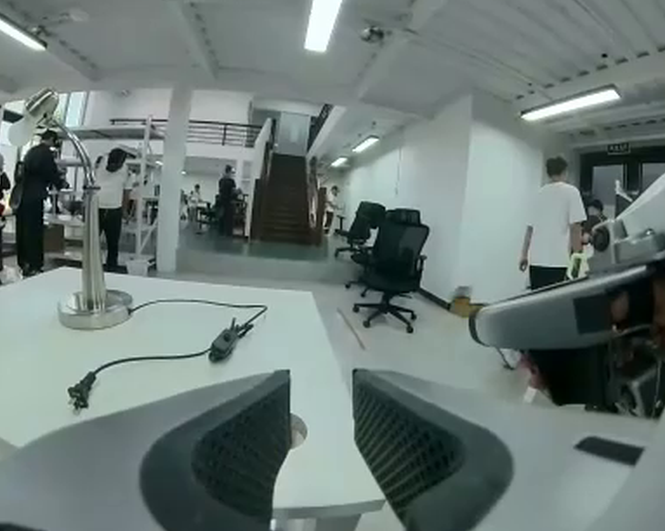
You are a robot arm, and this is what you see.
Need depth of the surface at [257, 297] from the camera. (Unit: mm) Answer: 661 mm.
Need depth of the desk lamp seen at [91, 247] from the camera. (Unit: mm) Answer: 363 mm.
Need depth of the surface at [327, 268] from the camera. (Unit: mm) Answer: 3914 mm.
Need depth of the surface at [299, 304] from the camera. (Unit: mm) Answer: 656 mm.
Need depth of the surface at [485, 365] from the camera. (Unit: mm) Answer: 2054 mm.
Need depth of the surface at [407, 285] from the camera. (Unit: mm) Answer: 2533 mm.
